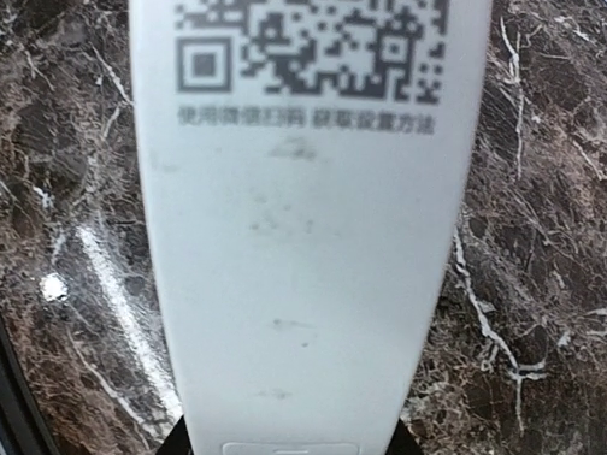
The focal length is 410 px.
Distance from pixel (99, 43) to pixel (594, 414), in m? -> About 0.550 meters apart.
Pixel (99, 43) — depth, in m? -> The depth is 0.341 meters.
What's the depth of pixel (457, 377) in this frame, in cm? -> Maybe 26.5 centimeters.
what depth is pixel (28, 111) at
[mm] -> It's 327 millimeters away.
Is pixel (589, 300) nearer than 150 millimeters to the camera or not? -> no
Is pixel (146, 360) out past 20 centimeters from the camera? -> yes
